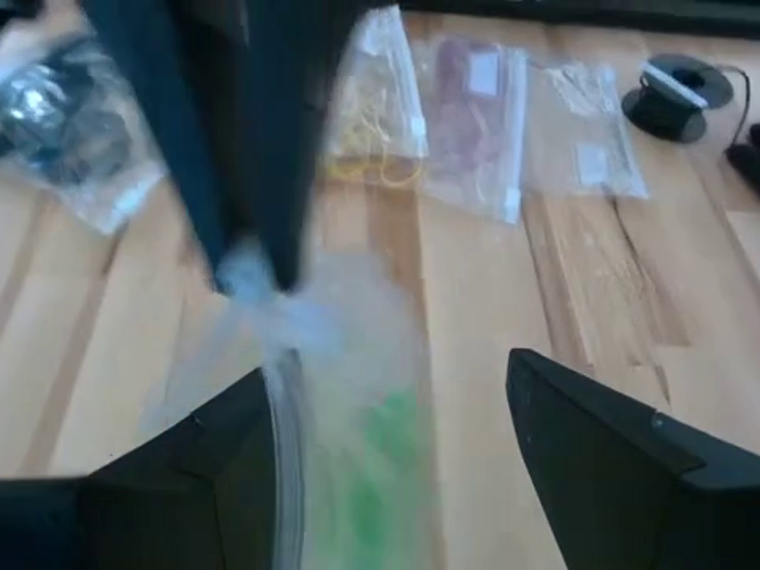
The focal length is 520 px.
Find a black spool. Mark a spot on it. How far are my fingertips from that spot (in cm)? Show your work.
Where the fingertips would meet: at (410, 372), depth: about 10.9 cm
Black spool: at (659, 111), depth: about 39.5 cm
Forward = object depth - fingertip depth = 39.5 - 10.9 = 28.6 cm
Right of the fingertips: about 22.1 cm
Down from the fingertips: about -15.3 cm
Straight-line distance = sqrt(forward^2 + right^2 + down^2) = sqrt(28.6^2 + 22.1^2 + (-15.3)^2) = 39.2 cm
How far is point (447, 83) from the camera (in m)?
0.383
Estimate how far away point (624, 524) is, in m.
0.068
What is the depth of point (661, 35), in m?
0.483
